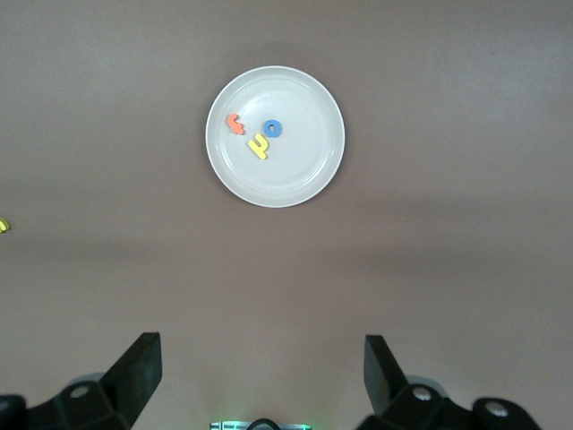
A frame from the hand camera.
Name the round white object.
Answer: A plate
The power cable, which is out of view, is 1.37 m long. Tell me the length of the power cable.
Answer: The power cable is 1.37 m long.
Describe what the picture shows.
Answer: A white plate holding small orange, blue and yellow letter-shaped pieces sits on a plain greyish surface, with black gripper parts at the bottom and part of a yellow piece at the left edge.
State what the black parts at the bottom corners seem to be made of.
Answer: They seem to be made of black plastic.
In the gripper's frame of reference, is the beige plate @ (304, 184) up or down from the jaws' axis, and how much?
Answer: 0.066 m up.
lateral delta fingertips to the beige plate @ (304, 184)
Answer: 0.038 m right.
